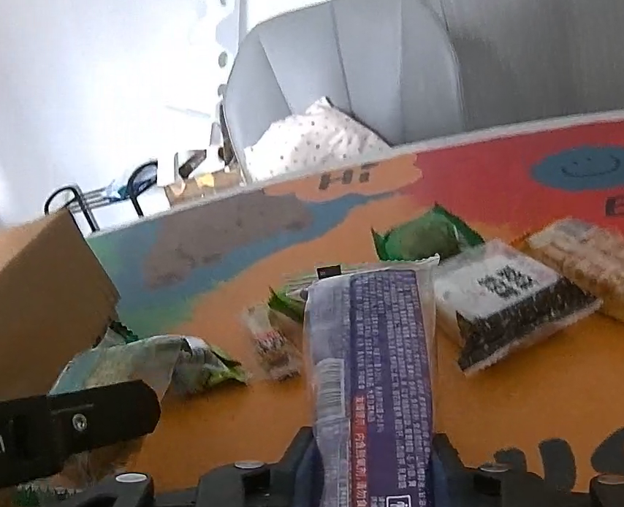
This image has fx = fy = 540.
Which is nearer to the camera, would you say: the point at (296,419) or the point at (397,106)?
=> The point at (296,419).
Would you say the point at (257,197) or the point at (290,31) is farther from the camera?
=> The point at (290,31).
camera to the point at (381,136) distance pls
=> 105.4 cm.
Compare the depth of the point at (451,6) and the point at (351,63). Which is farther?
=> The point at (451,6).
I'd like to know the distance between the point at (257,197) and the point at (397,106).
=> 58.3 cm.
